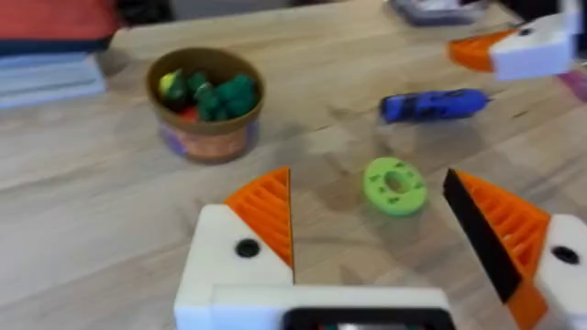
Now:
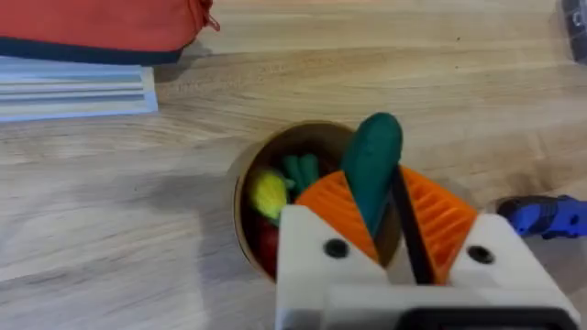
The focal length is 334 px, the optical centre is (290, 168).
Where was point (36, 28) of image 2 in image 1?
[19, 31]
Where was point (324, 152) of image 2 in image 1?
[212, 75]
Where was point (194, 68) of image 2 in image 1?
[127, 70]
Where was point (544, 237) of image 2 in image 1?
[420, 121]
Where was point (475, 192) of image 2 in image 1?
[356, 105]
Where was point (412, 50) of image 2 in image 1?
[283, 37]
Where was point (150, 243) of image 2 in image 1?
[107, 161]
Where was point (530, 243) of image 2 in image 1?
[414, 130]
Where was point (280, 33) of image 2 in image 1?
[185, 42]
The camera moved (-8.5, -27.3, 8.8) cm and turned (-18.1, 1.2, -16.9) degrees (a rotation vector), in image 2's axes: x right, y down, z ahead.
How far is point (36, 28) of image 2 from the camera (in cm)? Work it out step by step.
In image 1: (19, 31)
Lens distortion: small
With the camera's turn undone = (19, 31) rotated by (18.1, -1.2, 16.9) degrees = (17, -226)
Disparity in y = -226 − 28 = -254 px
Pixels from centre = -226 − 168 = -394 px
Depth = (focal length × move down − pixels from centre × move ahead) / disparity = (334 × (-27.3) − (-394) × 8.8) / (-254) = (-9118.2 − (-3467.2)) / (-254) = -5651 / (-254) = 22.2 cm
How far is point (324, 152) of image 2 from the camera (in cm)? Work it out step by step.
In image 1: (212, 75)
Lens distortion: small
With the camera's turn undone = (212, 75) rotated by (18.1, -1.2, 16.9) degrees = (244, -79)
Disparity in y = -79 − 152 = -231 px
Pixels from centre = -79 − 168 = -247 px
Depth = (focal length × move down − pixels from centre × move ahead) / disparity = (334 × (-27.3) − (-247) × 8.8) / (-231) = (-9118.2 − (-2173.6)) / (-231) = -6944.6 / (-231) = 30.1 cm
